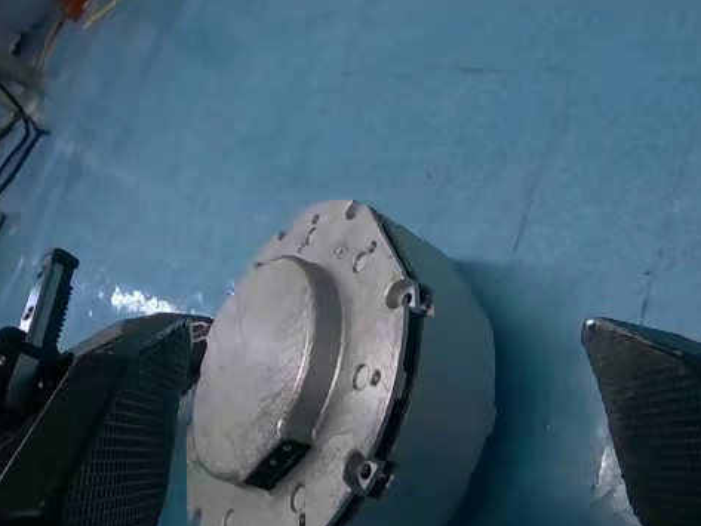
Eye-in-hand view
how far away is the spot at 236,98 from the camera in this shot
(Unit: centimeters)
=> 32.9
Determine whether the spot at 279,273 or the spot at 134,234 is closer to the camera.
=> spot at 279,273
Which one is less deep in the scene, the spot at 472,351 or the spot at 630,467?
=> spot at 630,467
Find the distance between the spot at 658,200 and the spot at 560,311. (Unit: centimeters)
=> 3.3
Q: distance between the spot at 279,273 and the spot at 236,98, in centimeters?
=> 21.4
